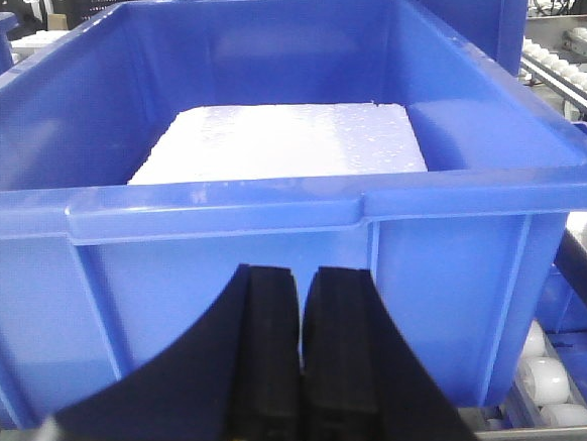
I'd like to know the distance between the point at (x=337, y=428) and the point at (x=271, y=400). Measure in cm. 1.1 cm
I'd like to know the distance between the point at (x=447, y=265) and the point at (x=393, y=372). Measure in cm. 17.4 cm
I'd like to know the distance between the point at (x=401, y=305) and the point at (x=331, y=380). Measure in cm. 19.0 cm
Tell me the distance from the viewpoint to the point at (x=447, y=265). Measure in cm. 24.8 cm
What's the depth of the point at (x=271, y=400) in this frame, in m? 0.077 m
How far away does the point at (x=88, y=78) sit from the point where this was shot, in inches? 18.0 in
